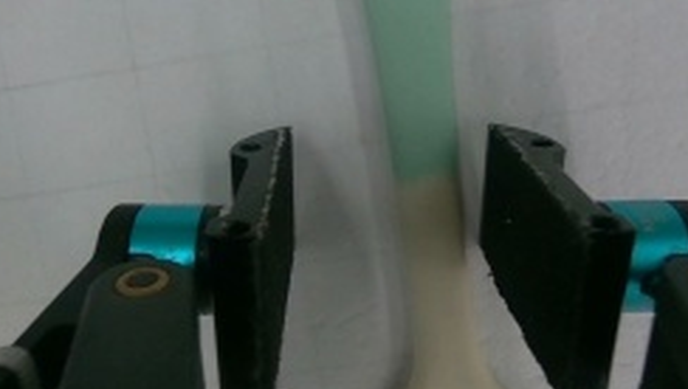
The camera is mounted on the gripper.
> Give me the depth of the spot at pixel (266, 145).
8.6 centimetres.
> Tell me how far into the scene the spot at pixel (125, 114) sits, measured from the camera.
10.8 centimetres.
> What's the distance from my viewpoint to the spot at pixel (658, 63)?
10.6 centimetres.
> Using depth, how far is the spot at pixel (156, 184) from the spot at pixel (446, 241)?
5.3 centimetres.
> In this image, is the spot at pixel (156, 184) over 5 centimetres away from the camera? True or false?
True.
> Taking depth into account, what's the distance between the spot at pixel (266, 145) and the spot at pixel (269, 35)?
2.8 centimetres.
